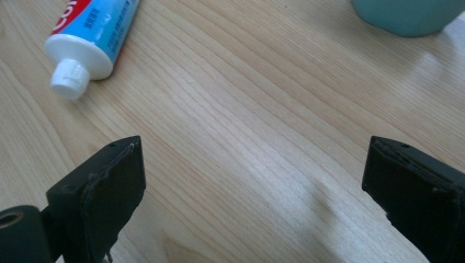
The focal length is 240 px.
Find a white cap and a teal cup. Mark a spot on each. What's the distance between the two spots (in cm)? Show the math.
White cap: pixel (70, 77), depth ≈ 13.5 cm
Teal cup: pixel (409, 18), depth ≈ 15.3 cm
Gap in the image plane ≈ 21.1 cm
Depth gap = 15.3 - 13.5 = 1.8 cm
Total distance = sqrt(gap in the image plane^2 + depth gap^2) = sqrt(21.1^2 + 1.8^2) = 21.2 cm
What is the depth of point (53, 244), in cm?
5.6
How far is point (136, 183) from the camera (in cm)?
8.2
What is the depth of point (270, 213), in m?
0.12
